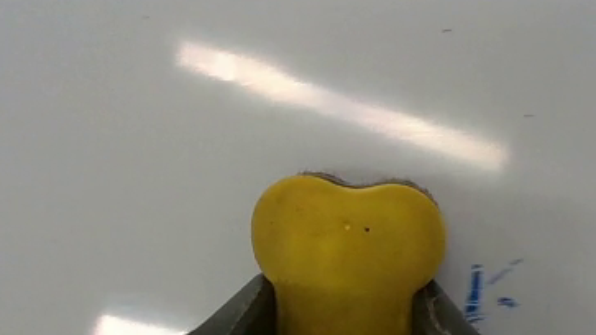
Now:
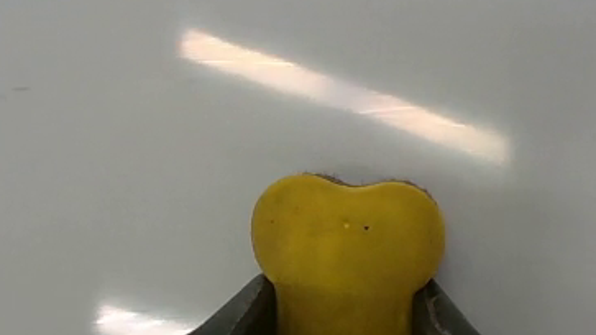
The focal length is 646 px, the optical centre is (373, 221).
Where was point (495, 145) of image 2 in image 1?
moved
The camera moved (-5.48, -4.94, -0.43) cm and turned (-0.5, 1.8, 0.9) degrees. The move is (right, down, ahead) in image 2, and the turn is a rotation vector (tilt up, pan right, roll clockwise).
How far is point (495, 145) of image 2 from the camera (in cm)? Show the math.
Same point in image 1: it moved, so can't triangulate
Estimated depth ≈ 16.2 cm
